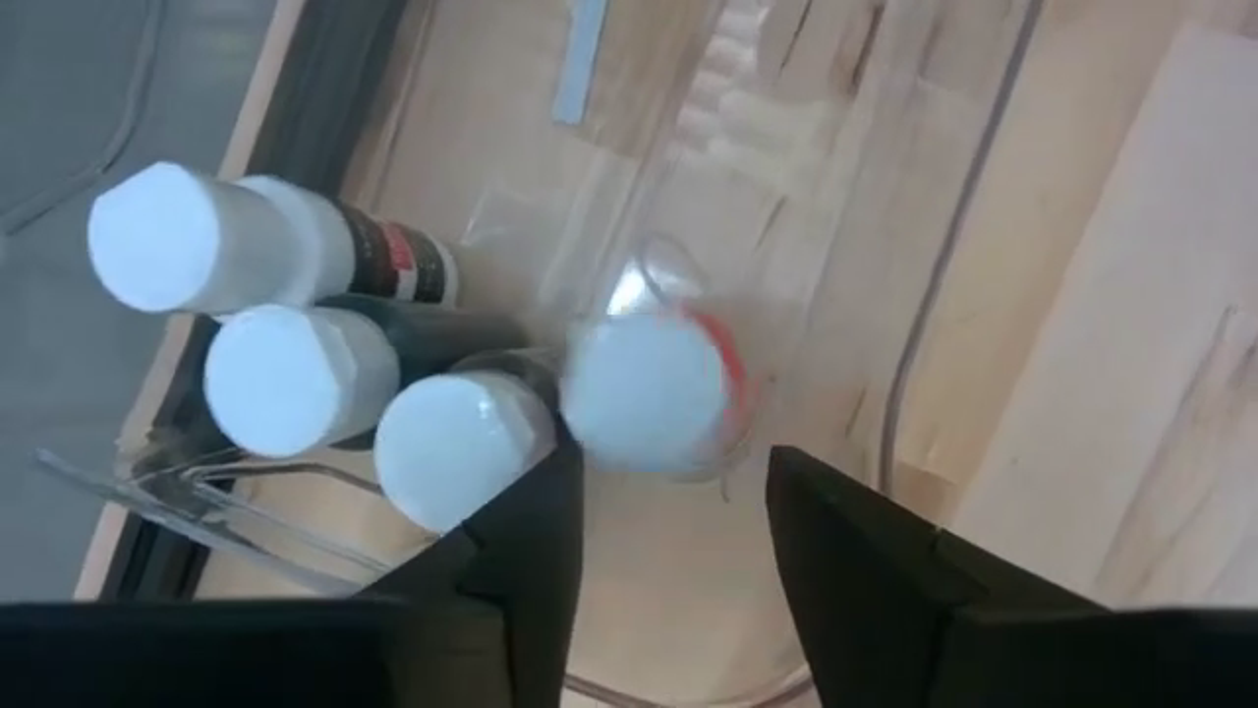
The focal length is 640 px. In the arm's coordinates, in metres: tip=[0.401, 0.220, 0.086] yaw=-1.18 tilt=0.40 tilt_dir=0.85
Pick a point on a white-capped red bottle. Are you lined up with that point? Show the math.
White-capped red bottle: at (657, 394)
Going straight down, the gripper lands at: (692, 472)
Error right in the image ≈ -0.004 m
Error up in the image ≈ 0.015 m
Image right, in the arm's axes = (cos(yaw), sin(yaw)) = (cos(-1.18), sin(-1.18)) = (0.381, -0.925)
Image up, in the arm's axes = (-sin(yaw), cos(yaw)) = (0.925, 0.381)
Move = error right · image right + error up · image up = -0.004 · (0.381, -0.925) + 0.015 · (0.925, 0.381) = (0.012, 0.009) m
New position = tip + move = (0.401, 0.220) + (0.012, 0.009) = (0.413, 0.229) m
Length of the move = √(0.012² + 0.009²) = 0.015 m
Lined up (within 0.02 m)? 0.015 < 0.02, so yes
